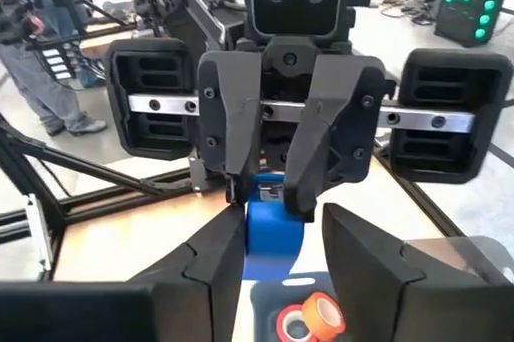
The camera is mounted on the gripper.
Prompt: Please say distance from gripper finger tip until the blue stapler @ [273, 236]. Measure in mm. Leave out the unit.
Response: 9

